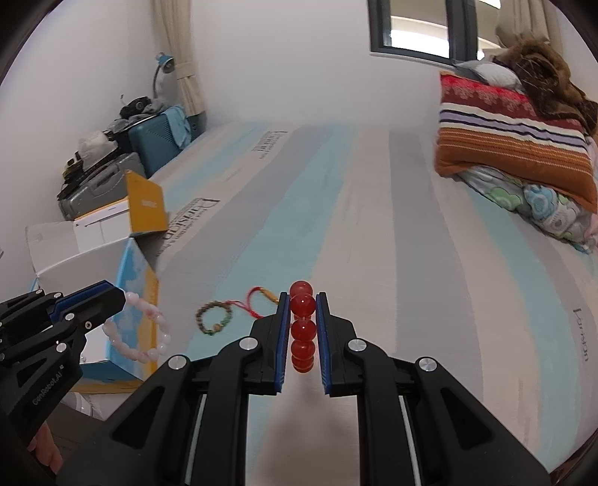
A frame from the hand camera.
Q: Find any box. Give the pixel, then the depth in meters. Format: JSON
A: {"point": [131, 268], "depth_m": 0.292}
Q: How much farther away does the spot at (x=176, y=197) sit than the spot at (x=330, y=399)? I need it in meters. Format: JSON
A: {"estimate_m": 0.428}
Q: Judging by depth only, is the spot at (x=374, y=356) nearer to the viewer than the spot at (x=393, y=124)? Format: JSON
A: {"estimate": true}
